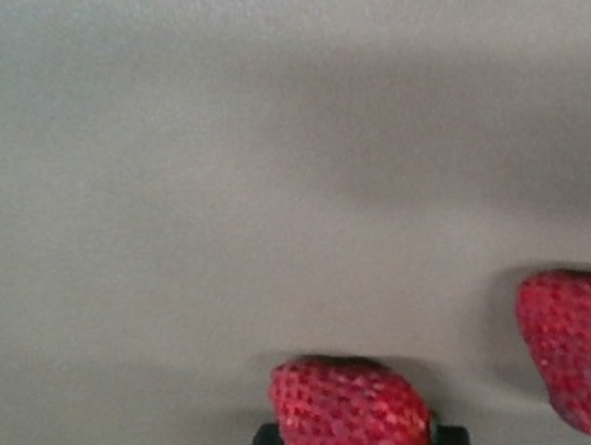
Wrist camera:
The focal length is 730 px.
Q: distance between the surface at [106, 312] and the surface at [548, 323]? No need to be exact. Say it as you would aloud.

Nine centimetres.

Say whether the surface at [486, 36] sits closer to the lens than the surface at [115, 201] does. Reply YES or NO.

YES.

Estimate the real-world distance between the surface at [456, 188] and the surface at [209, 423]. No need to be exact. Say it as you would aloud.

Eight centimetres.

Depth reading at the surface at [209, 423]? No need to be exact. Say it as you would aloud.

Seventeen centimetres.

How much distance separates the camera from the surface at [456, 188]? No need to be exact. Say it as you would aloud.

Fourteen centimetres.

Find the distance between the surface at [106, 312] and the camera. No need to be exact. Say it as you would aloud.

Seventeen centimetres.

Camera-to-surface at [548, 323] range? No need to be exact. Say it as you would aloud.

Thirteen centimetres.

